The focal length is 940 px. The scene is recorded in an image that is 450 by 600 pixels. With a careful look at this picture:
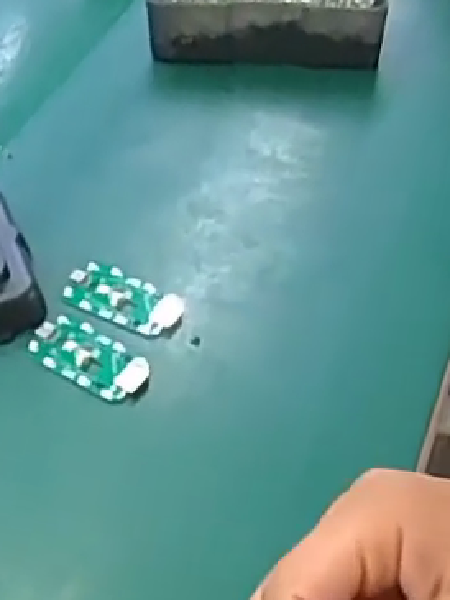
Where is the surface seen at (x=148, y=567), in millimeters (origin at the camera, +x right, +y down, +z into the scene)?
(-32, 114, 394)

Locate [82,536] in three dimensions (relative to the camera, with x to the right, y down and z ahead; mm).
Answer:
(-61, 102, 401)

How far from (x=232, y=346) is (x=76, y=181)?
16.0 centimetres

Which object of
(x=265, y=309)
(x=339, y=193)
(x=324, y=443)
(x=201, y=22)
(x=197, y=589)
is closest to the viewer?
(x=197, y=589)

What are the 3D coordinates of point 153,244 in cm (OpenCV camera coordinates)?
(-4.0, -3.1, 52.4)

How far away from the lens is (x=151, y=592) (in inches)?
15.25

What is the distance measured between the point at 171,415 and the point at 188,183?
6.88 inches

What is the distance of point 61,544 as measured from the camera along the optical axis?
0.398 metres

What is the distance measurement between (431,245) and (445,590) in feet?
0.953

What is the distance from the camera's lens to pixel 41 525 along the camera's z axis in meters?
0.405

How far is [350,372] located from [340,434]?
3.7cm

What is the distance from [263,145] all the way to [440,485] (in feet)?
1.174

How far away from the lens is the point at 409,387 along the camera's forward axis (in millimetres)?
456

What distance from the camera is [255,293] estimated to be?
0.504 meters

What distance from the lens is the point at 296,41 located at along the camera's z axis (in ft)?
2.066

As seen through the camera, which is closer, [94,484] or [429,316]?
[94,484]

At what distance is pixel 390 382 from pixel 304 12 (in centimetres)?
27.6

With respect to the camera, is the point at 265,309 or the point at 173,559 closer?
the point at 173,559

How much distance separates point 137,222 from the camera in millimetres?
536

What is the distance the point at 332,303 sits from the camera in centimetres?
49.4

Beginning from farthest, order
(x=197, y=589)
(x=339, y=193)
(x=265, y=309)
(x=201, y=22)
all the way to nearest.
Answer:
1. (x=201, y=22)
2. (x=339, y=193)
3. (x=265, y=309)
4. (x=197, y=589)

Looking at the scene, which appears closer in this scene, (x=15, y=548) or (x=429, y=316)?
(x=15, y=548)

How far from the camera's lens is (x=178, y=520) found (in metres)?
0.410
